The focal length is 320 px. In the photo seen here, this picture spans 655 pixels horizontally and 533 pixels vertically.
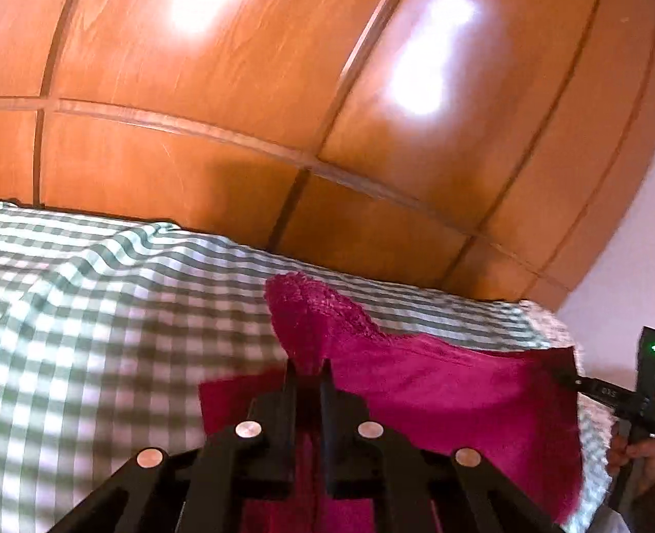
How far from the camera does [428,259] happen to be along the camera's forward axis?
0.587m

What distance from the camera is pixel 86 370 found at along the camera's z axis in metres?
0.171

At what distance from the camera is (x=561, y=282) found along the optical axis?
85.1cm

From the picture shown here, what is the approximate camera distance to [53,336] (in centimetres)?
17.2

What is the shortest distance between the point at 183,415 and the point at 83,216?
0.954ft

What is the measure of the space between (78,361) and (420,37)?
49.5 cm

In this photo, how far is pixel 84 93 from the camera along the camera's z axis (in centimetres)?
24.1

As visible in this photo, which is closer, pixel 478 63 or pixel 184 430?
pixel 184 430

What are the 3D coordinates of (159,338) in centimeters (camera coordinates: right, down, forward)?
(-13.7, 5.7, 23.0)

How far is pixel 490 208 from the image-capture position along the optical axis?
550 mm

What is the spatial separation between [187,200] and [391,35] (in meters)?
0.337

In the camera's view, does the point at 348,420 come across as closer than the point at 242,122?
Yes

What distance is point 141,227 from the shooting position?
32.5 cm

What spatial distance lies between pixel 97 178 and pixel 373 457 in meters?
0.417

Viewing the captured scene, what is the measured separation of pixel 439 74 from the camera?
359mm

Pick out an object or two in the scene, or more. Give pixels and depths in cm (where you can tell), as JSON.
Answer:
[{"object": "red cloth", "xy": [448, 410]}, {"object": "checked bedspread", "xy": [46, 349], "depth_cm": 16.2}]

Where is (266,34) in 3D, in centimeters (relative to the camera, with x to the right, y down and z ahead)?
(-5.9, -25.6, 27.7)

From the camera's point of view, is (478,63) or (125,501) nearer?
(125,501)
